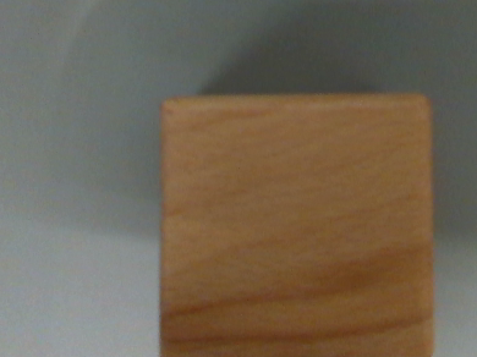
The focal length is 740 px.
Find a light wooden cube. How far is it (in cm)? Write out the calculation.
Pixel: (297, 226)
Endpoints: (161, 232), (431, 228)
Apparent span = √((431 − 161)² + (232 − 228)²) = 270 px
Physical span ≈ 4.3 cm
Distance = focal length × physical span ÷ apparent span = 740 × 4.3 ÷ 270 = 11.8 cm
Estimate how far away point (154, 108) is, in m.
0.160
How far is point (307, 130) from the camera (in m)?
0.119
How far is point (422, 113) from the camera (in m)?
0.120
